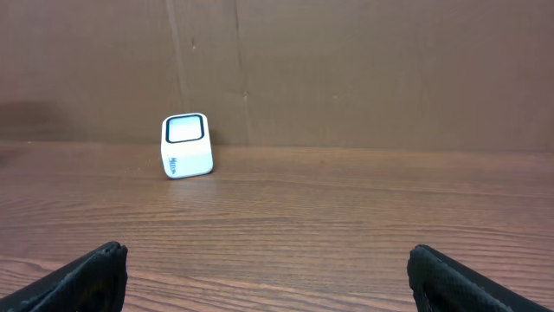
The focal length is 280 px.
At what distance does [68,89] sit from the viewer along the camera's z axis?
69.0 centimetres

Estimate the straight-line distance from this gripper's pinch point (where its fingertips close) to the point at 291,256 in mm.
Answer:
264

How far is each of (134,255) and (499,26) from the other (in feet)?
2.239

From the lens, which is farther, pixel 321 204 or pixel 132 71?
pixel 132 71

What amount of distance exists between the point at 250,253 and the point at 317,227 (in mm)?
99

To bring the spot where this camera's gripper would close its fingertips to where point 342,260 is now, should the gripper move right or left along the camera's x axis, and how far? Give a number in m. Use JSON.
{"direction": "right", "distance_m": 0.081}

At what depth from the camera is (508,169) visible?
0.506 meters

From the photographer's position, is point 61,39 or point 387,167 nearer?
point 387,167

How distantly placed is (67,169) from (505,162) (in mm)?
883

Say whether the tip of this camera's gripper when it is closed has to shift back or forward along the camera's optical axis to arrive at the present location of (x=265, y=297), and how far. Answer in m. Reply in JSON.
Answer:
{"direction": "forward", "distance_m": 0.197}

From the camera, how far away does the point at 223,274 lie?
0.321 metres

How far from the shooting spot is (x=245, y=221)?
15.96 inches

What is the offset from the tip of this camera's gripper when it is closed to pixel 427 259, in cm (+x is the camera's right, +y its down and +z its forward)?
(4.6, -0.3, -1.1)

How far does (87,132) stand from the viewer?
73.4 centimetres

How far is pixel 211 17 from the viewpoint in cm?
56.0

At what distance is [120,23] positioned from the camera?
598 millimetres

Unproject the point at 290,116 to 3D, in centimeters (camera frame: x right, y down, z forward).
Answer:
(3.5, -8.4, 61.8)

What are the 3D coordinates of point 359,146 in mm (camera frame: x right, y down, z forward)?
(188, -19, 618)

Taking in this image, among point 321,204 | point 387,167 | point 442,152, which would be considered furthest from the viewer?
point 442,152

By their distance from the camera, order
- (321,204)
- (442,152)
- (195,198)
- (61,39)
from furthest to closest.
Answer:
(61,39)
(442,152)
(195,198)
(321,204)

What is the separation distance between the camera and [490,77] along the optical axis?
1.703 ft

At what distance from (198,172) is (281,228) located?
0.723ft

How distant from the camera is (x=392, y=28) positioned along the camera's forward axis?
20.23 inches

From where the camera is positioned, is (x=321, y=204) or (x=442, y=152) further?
(x=442, y=152)

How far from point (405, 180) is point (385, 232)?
0.502 feet

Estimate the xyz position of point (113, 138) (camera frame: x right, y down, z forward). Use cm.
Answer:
(-41.8, -4.3, 72.6)

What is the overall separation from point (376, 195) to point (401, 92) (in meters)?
0.235
